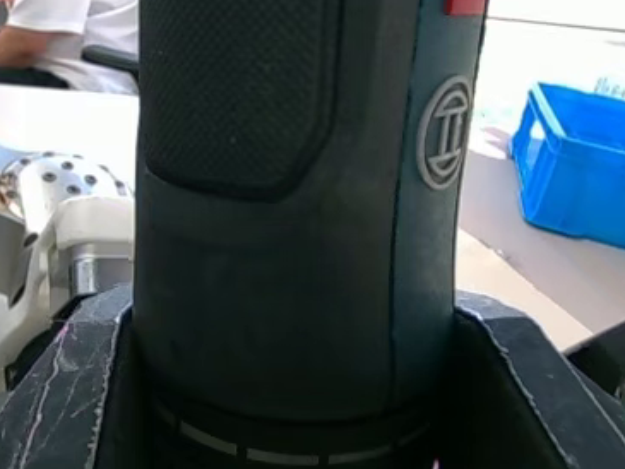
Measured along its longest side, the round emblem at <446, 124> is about 11 mm.
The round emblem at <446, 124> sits 63 mm from the camera.
